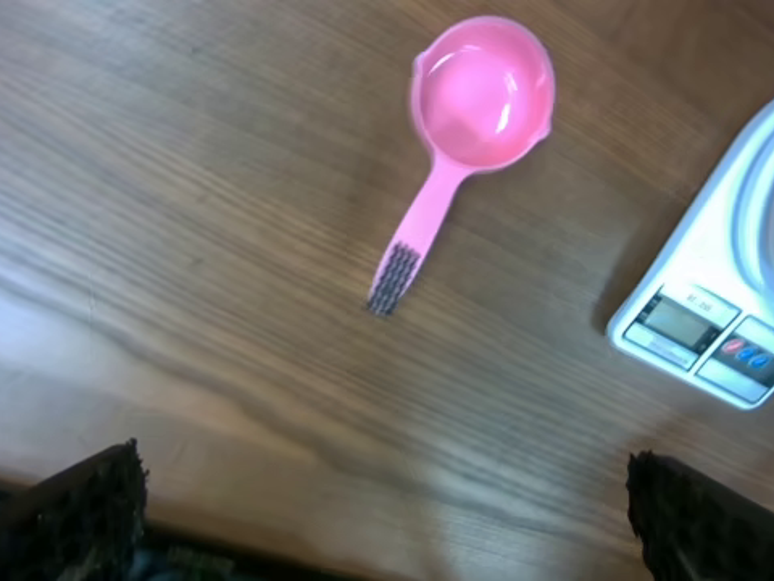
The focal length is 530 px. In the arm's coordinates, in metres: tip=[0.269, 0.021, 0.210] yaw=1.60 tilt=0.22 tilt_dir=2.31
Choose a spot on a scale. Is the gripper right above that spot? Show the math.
Scale: pixel (711, 321)
Where the gripper would land: (334, 231)
Gap right in the picture ≈ 0.251 m
Gap up in the picture ≈ -0.064 m
Picture right, in the arm's axes = (cos(yaw), sin(yaw)) = (cos(1.60), sin(1.60)) = (-0.029, 1.000)
Picture up, in the arm's axes = (-sin(yaw), cos(yaw)) = (-1.000, -0.029)
Move = gap right × picture right + gap up × picture up = 0.251 × (-0.029, 1.000) + (-0.064) × (-1.000, -0.029) = (0.057, 0.253) m
Goal = tip + move = (0.269, 0.021) + (0.057, 0.253) = (0.326, 0.274) m
Length of the move = √(0.057² + 0.253²) = 0.259 m
Lined up (within 0.02 m)? 0.259 ≥ 0.02, so no
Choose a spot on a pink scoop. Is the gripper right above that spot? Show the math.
Pink scoop: pixel (482, 99)
Where the gripper would land: (334, 231)
Gap right in the picture ≈ 0.084 m
Gap up in the picture ≈ 0.075 m
Picture right, in the arm's axes = (cos(yaw), sin(yaw)) = (cos(1.60), sin(1.60)) = (-0.029, 1.000)
Picture up, in the arm's axes = (-sin(yaw), cos(yaw)) = (-1.000, -0.029)
Move = gap right × picture right + gap up × picture up = 0.084 × (-0.029, 1.000) + 0.075 × (-1.000, -0.029) = (-0.077, 0.082) m
Goal = tip + move = (0.269, 0.021) + (-0.077, 0.082) = (0.192, 0.103) m
Length of the move = √((-0.077)² + 0.082²) = 0.112 m
Lined up (within 0.02 m)? 0.112 ≥ 0.02, so no
